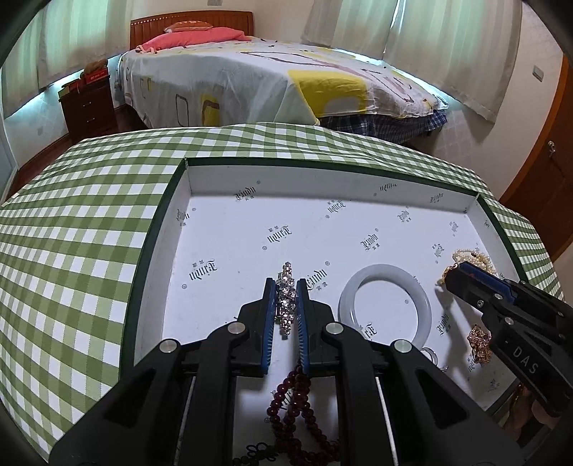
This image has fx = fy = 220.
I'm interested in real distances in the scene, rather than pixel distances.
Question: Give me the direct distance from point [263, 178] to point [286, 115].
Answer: approx. 19.6cm

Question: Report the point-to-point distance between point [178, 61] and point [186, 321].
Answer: approx. 69.5cm

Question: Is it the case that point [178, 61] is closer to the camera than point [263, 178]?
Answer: no

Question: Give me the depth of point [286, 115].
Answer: approx. 30.9cm

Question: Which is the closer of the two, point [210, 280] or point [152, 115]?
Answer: point [210, 280]

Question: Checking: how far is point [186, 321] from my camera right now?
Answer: approx. 11.0cm

